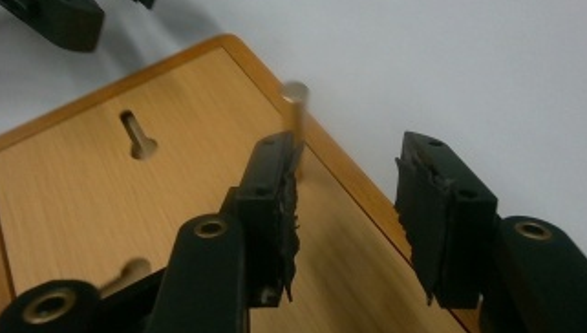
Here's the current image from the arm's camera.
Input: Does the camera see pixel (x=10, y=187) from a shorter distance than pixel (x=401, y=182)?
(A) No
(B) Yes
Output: A
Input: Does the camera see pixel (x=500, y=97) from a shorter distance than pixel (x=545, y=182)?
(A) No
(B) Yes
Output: A
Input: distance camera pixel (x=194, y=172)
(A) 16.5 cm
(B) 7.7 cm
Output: A
